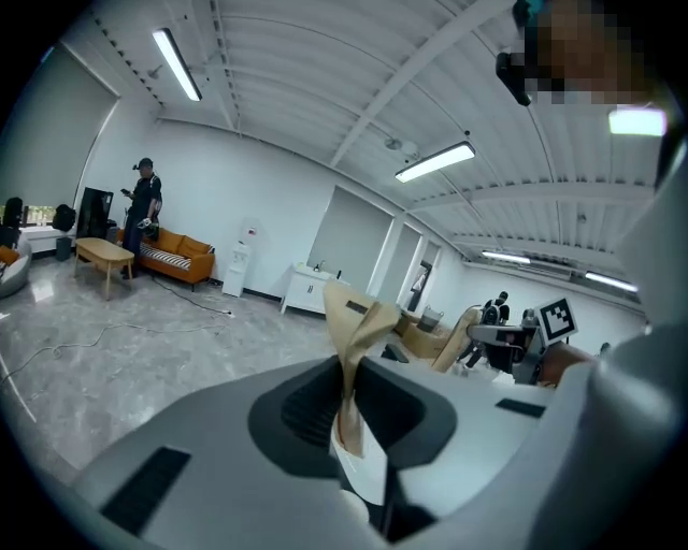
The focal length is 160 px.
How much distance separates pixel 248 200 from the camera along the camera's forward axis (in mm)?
2411

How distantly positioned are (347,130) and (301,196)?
1.360m

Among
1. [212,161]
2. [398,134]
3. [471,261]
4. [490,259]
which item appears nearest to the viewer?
[398,134]

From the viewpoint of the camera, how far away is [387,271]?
12.280ft

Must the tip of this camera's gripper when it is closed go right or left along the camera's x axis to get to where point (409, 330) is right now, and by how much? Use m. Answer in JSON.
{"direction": "right", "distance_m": 1.297}

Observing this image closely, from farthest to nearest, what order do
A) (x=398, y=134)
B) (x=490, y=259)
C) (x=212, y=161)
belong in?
1. (x=490, y=259)
2. (x=212, y=161)
3. (x=398, y=134)

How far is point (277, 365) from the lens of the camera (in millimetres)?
1391

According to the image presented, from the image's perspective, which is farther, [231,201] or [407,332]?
[407,332]

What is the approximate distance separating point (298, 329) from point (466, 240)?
4.269m

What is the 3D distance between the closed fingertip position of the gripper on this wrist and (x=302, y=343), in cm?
206.1

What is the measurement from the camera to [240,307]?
6.962 feet

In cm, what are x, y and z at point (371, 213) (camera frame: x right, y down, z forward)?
(59.8, -136.7, 331.2)

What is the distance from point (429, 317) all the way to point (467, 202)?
6.812 ft

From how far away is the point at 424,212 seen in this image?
3.384m

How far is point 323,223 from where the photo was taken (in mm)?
3004

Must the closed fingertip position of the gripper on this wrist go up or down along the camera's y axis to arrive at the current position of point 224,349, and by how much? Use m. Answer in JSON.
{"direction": "down", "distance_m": 0.641}

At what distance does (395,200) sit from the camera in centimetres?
313.3

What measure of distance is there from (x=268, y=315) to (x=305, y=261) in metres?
1.208

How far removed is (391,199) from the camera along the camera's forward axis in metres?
3.096

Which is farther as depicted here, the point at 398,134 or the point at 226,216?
the point at 226,216

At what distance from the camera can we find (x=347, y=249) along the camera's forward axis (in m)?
3.304

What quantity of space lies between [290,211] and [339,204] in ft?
3.103

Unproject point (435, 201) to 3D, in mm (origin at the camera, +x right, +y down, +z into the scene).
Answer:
(1749, -1432, 2665)

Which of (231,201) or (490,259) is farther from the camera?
(490,259)

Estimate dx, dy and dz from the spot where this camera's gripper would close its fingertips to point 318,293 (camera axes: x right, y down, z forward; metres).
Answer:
(-0.427, 0.236, 2.595)

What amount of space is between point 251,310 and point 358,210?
8.919 ft

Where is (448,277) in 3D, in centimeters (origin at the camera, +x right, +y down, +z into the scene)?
(314.0, 2.7, 434.2)
